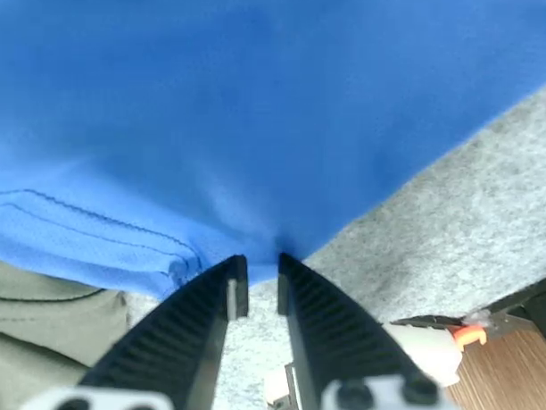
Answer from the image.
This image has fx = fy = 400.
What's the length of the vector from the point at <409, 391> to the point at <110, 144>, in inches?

3.7 in

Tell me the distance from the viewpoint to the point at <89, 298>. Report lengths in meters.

0.136 m

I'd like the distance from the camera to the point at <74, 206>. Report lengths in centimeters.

11.8 cm

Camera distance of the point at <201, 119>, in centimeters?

11.4 cm

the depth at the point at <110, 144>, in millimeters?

109 mm

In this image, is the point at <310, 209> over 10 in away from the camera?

No

